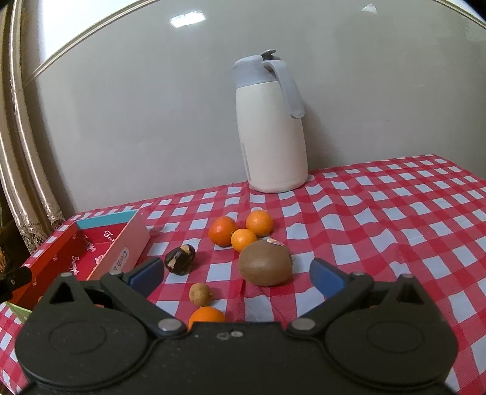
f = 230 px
- When you look at this picture and think about how far things are from the camera, which would you say is nearer, the checked table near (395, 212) or the small tan fruit?
- the small tan fruit
- How wide should I open the fingers to get around the kiwi? Roughly is fine. Say it as you would aloud.
- six centimetres
- Quick one: depth of the kiwi? Roughly is fine. Say it as you would aloud.
- twenty-two centimetres
